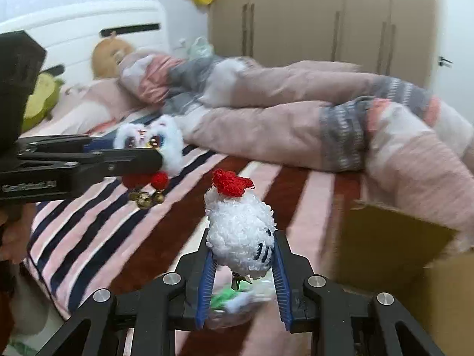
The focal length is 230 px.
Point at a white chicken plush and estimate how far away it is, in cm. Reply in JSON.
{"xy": [240, 239], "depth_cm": 9.7}
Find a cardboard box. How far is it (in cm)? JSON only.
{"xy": [389, 251], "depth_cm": 20.3}
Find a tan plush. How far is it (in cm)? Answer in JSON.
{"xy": [109, 51], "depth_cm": 99.5}
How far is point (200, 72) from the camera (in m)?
0.752
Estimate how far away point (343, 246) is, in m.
0.228
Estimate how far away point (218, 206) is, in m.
0.115
